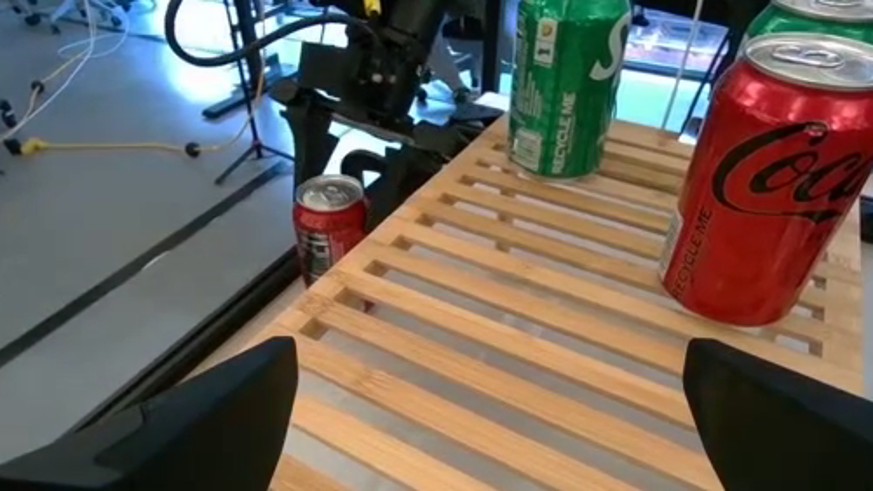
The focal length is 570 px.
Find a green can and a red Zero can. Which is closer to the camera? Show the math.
Green can: pixel (575, 6), depth ≈ 30.9 cm
Red Zero can: pixel (807, 101), depth ≈ 20.1 cm
Compare the depths: 20.1 < 30.9
Closer: red Zero can
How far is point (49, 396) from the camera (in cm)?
152.2
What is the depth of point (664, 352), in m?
0.261
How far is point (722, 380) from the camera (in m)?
0.092
